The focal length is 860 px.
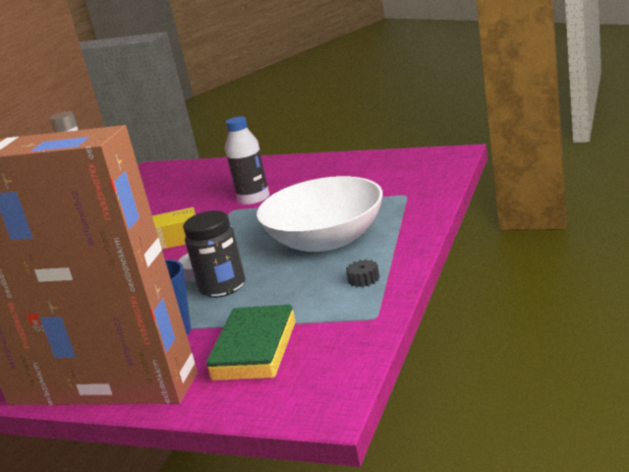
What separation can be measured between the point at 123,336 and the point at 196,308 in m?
0.205

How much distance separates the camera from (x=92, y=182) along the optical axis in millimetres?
779

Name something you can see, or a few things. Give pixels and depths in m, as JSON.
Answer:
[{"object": "box", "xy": [85, 277], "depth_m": 0.832}, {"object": "sponge", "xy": [252, 343], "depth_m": 0.911}, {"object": "gear", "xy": [363, 273], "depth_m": 1.020}, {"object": "jar", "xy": [213, 254], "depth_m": 1.037}]

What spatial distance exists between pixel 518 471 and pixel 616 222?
1026 millimetres

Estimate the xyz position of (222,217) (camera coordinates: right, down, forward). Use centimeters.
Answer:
(-11.1, -2.2, 104.6)

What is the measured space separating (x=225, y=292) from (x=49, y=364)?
0.796 feet

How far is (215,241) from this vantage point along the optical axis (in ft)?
3.389

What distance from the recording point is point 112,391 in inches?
35.13

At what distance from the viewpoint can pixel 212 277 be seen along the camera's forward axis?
1.050 m

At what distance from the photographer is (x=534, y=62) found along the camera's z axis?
2.204 m

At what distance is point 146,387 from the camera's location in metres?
0.879

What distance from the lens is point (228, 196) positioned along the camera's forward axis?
1373 millimetres

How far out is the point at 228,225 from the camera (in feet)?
3.435

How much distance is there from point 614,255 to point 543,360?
49.5cm

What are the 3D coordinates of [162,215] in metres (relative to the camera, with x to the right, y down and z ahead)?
(-0.220, -0.029, 1.251)

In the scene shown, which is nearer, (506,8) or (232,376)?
(232,376)

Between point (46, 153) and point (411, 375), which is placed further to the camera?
point (411, 375)
